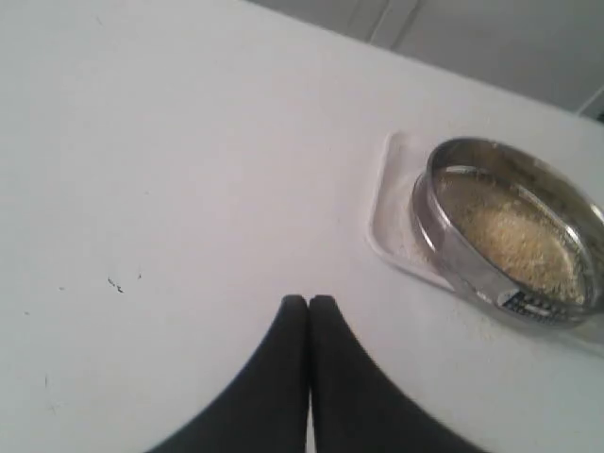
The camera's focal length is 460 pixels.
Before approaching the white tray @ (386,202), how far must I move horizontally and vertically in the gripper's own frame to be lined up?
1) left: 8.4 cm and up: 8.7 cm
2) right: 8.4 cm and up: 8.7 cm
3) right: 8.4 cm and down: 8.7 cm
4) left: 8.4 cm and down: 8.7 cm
3
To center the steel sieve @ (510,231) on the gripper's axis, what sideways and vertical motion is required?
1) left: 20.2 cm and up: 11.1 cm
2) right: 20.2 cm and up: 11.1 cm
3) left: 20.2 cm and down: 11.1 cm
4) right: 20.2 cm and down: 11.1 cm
4
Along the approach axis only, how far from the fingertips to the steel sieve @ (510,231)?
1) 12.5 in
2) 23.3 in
1
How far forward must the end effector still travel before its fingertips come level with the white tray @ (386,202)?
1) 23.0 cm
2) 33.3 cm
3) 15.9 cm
2
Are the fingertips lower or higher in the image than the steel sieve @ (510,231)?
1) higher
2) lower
2
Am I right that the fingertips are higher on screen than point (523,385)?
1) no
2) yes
2
